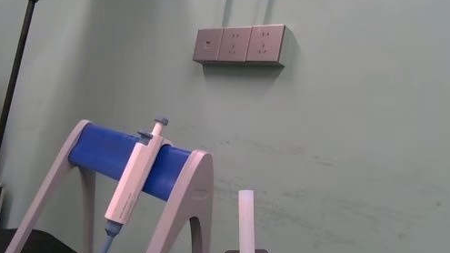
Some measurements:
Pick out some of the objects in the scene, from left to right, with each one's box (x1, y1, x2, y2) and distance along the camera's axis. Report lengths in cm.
1. wall power socket: [217, 26, 252, 63], 87.0 cm
2. wall power socket: [246, 25, 286, 66], 81.2 cm

